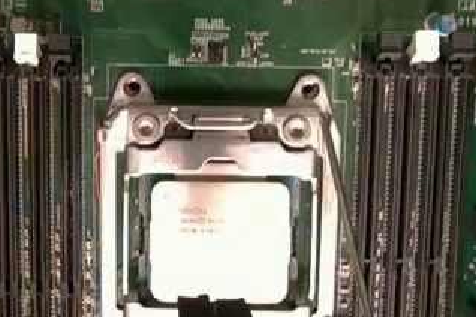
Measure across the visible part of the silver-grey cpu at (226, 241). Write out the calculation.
True size ≈ 4.4 cm
Endpoints: (148, 240), (291, 242)
Size in the image = √((291 − 148)² + (242 − 240)²) = 143 px
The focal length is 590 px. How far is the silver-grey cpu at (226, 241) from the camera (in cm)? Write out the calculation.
Distance = focal length × true size ÷ size in the image = 590 × 4.4 ÷ 143 = 18.2 cm
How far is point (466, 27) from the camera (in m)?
0.184
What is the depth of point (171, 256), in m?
0.184
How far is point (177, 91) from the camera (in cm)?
18.8
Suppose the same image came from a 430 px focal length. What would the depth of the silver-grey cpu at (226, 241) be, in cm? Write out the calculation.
Distance = focal length × true size ÷ size in the image = 430 × 4.4 ÷ 143 = 13.2 cm
